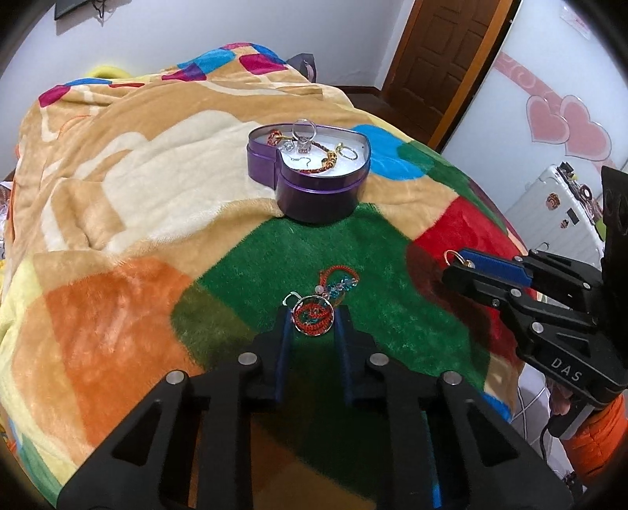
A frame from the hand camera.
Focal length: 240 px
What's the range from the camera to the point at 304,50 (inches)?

45.9 in

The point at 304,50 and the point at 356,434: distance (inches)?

69.8 in

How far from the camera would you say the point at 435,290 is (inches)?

5.7 in

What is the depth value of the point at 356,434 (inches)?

3.4 in

